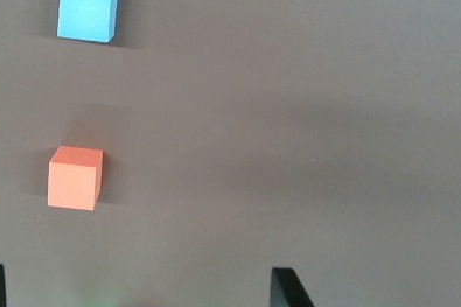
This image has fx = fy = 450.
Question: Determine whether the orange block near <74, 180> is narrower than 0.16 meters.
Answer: Yes.

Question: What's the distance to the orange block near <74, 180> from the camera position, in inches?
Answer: 22.7 inches.

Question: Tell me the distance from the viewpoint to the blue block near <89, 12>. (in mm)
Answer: 516 millimeters.

